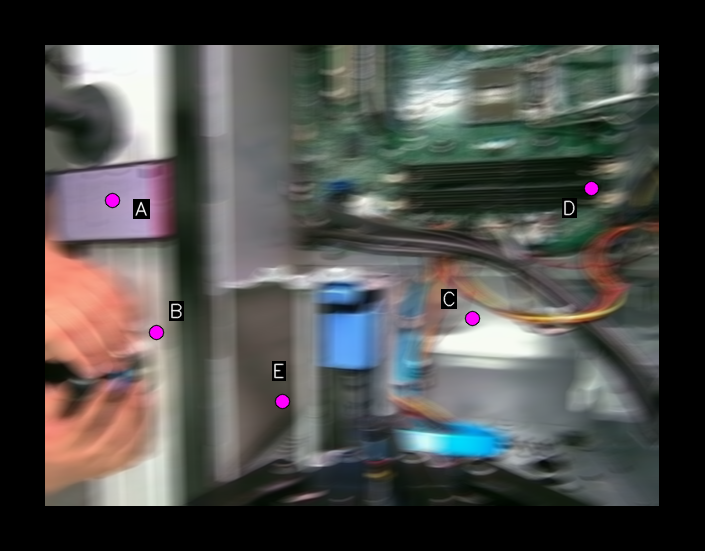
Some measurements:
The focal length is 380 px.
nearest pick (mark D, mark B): Mark D
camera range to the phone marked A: 0.39 m
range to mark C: 0.32 m
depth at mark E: 0.30 m
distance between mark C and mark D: 0.13 m
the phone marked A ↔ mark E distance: 0.28 m
